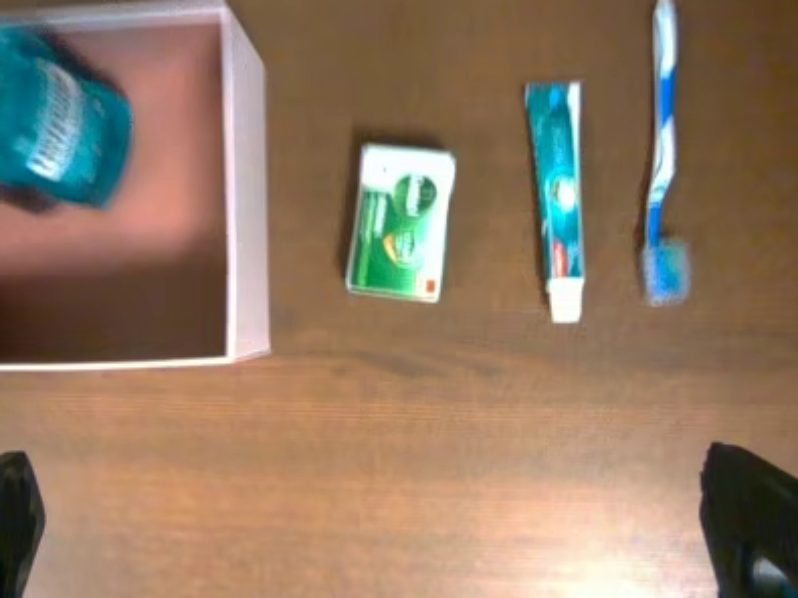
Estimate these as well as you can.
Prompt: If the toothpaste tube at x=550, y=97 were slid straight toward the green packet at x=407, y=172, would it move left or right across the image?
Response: left

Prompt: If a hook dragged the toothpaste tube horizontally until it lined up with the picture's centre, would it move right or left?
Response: left

